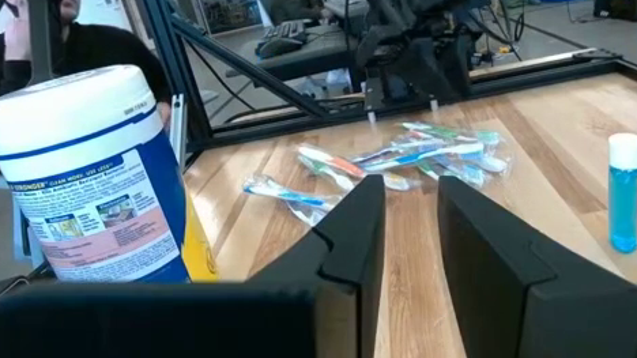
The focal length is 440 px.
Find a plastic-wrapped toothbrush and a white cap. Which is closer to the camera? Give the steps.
Plastic-wrapped toothbrush: pixel (262, 185), depth ~ 56.8 cm
White cap: pixel (624, 143), depth ~ 32.4 cm
Depths: 32.4 < 56.8
Closer to the camera: white cap
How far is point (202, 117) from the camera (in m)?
0.77
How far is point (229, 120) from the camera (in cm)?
85.6
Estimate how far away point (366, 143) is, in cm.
66.5
